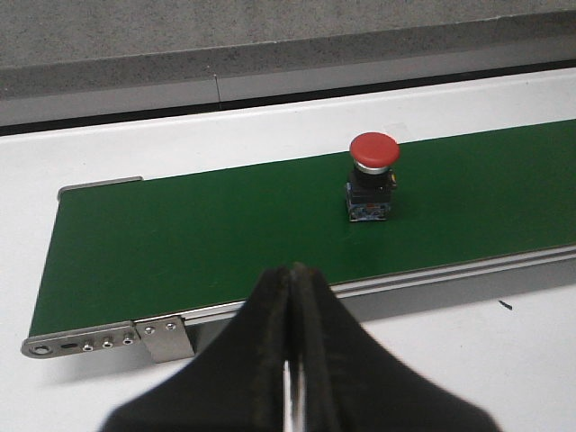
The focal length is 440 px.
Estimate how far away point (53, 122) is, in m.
0.591
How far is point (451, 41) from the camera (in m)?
0.583
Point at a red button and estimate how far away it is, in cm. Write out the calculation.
Location: (374, 148)
Edge pixels: (350, 150), (399, 150)
Span in pixels = 399 − 350 = 49 px
True span ≈ 3.6 cm
Depth = focal length × true span / span in pixels = 440 × 3.6 / 49 = 32.3 cm
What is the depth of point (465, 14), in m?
0.571
